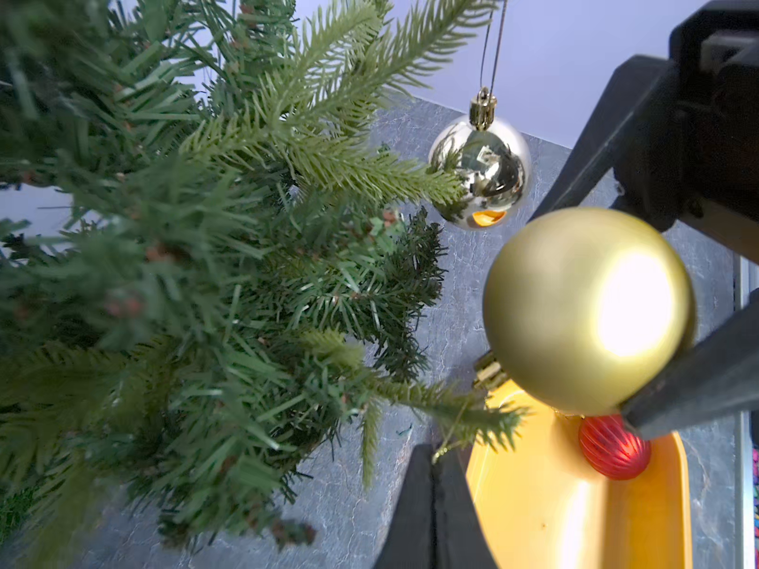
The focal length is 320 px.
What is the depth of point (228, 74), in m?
0.122
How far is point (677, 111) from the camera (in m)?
0.099
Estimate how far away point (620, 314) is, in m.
0.074
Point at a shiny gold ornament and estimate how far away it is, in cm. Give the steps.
Pixel: (481, 149)
Endpoints: (442, 131), (519, 203)
Span in the image = √((519 - 442)² + (203 - 131)²) = 105 px
Physical span ≈ 5.3 cm
Depth = focal length · physical span / span in the image = 320 · 5.3 / 105 = 16.2 cm
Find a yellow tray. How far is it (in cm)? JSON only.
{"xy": [560, 516], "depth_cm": 29.2}
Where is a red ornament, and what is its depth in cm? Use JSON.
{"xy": [617, 453], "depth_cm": 28.2}
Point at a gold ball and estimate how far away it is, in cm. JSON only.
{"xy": [588, 303], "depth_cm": 7.5}
